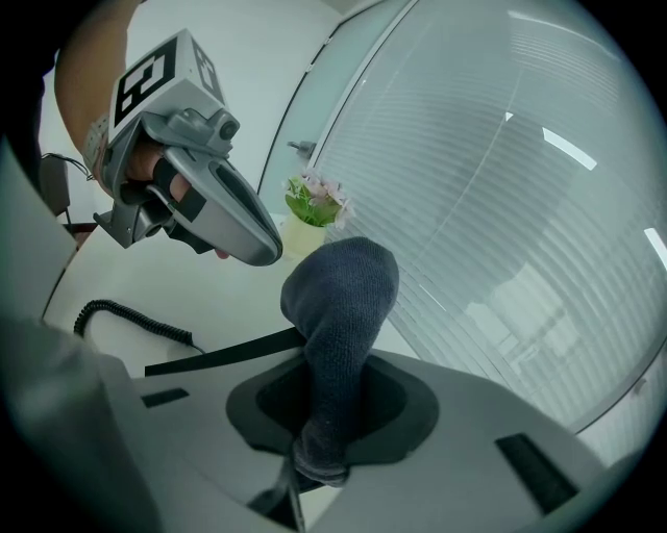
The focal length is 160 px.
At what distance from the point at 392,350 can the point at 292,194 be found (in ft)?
1.350

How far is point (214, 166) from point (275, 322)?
211 mm

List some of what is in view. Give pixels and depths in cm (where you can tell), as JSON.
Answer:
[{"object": "cloth", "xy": [341, 301], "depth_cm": 8.3}, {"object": "cord", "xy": [130, 318]}]

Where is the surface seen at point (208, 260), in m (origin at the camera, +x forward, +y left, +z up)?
(0.245, 0.231, 0.011)

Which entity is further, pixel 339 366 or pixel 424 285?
pixel 424 285

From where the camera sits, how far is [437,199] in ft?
0.922

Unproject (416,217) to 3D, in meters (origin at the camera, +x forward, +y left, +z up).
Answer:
(0.318, -0.183, 0.110)

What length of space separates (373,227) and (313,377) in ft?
1.285

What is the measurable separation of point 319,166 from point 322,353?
684 millimetres

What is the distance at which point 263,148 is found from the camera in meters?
1.126

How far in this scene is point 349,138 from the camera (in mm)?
460

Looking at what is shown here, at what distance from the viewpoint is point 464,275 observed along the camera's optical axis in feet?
0.809

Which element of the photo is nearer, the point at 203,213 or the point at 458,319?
the point at 203,213

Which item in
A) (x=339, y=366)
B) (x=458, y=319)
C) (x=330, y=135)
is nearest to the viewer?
(x=339, y=366)

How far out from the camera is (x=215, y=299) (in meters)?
0.199

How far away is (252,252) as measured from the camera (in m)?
0.106

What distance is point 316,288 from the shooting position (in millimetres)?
97

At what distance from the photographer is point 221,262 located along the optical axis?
0.257 meters
